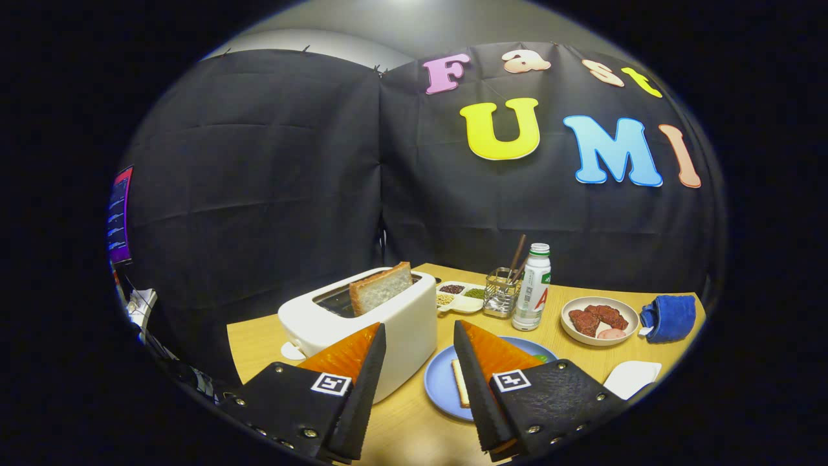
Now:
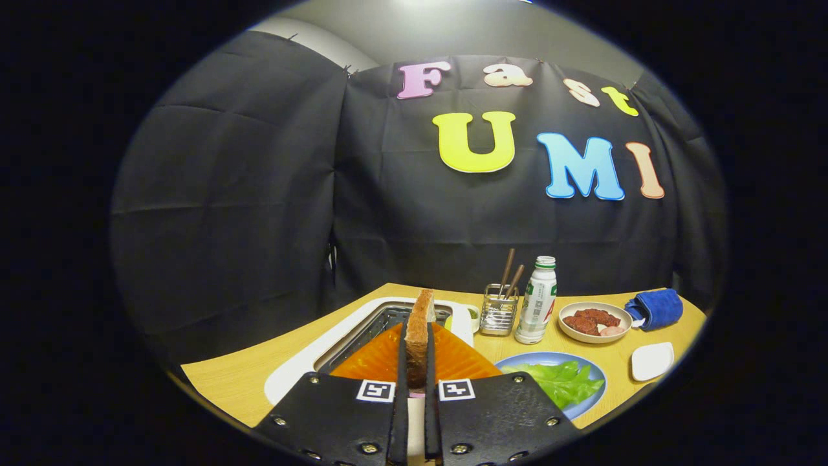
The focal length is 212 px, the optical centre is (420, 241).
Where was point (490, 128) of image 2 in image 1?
[514, 115]
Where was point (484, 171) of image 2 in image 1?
[511, 158]
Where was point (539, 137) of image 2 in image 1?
[566, 121]
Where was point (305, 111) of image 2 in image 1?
[343, 114]
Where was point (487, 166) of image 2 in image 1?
[513, 152]
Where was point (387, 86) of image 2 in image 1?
[415, 83]
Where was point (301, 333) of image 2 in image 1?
hidden
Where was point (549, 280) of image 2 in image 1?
[540, 267]
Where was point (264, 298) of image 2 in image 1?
[317, 274]
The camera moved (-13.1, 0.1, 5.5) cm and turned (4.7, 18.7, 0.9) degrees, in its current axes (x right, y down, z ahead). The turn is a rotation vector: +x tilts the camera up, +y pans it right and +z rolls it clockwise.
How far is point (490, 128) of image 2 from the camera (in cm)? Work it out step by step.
Match in image 1: (514, 115)
Lens distortion: too large to triangulate
Depth by eye ≈ 63.9 cm
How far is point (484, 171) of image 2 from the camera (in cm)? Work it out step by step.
Match in image 1: (511, 158)
Lens distortion: too large to triangulate
Depth by eye ≈ 66.1 cm
